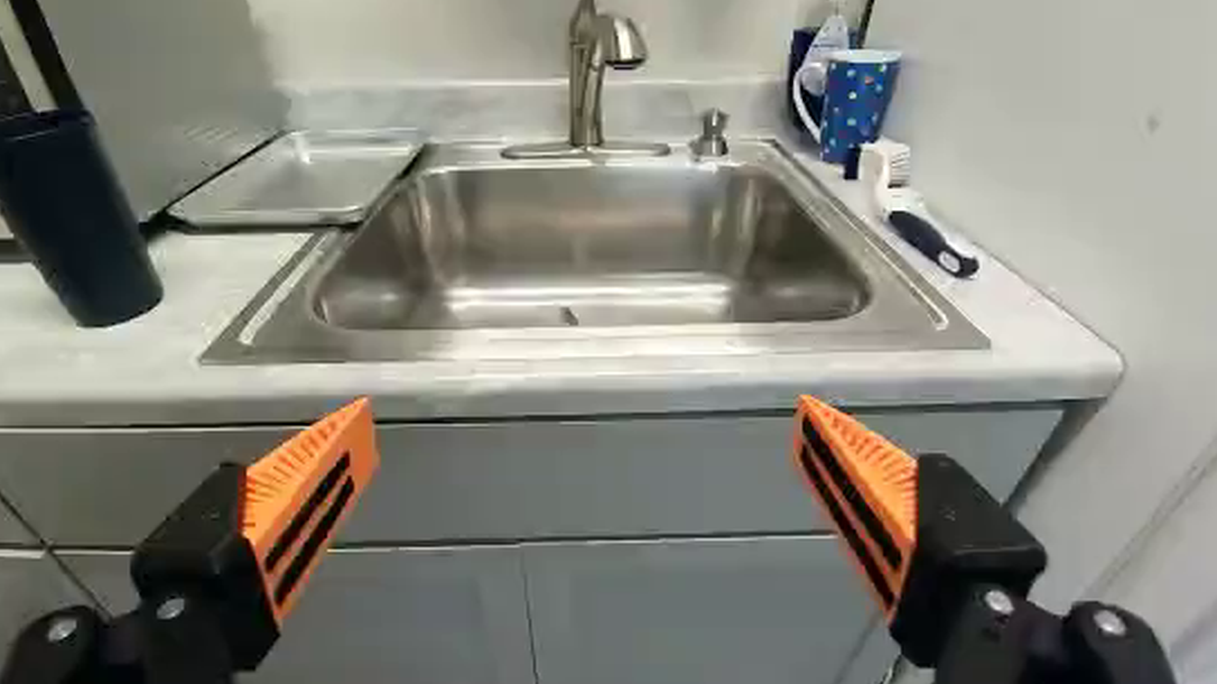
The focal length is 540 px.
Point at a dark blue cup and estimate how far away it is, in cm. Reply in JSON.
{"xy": [68, 220], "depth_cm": 41.7}
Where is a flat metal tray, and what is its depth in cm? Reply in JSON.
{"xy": [305, 182], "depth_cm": 73.7}
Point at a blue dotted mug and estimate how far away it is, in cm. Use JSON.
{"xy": [857, 104], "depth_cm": 72.2}
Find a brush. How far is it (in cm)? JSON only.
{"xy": [922, 229], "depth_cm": 55.5}
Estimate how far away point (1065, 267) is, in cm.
46.6
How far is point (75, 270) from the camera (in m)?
0.436
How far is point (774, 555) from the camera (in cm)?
52.4
